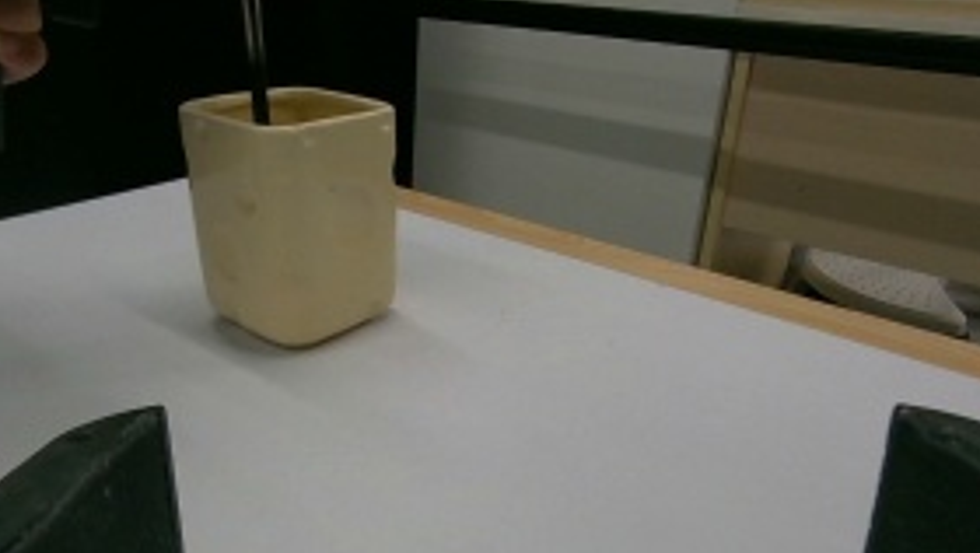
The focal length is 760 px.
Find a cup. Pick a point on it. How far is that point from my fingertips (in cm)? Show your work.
Where the fingertips would meet: pixel (516, 446), depth ≈ 11.2 cm
Cup: pixel (292, 176), depth ≈ 32.9 cm
Ahead = object depth − fingertip depth = 32.9 − 11.2 = 21.7 cm
Right of the fingertips ≈ -8.0 cm
Down from the fingertips ≈ -10.1 cm
Total distance = √(ahead² + right² + down²) = √(21.7² + (-8.0)² + (-10.1)²) = 25.2 cm
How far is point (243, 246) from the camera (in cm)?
35.7
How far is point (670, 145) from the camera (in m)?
1.49
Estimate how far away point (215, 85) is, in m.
1.18
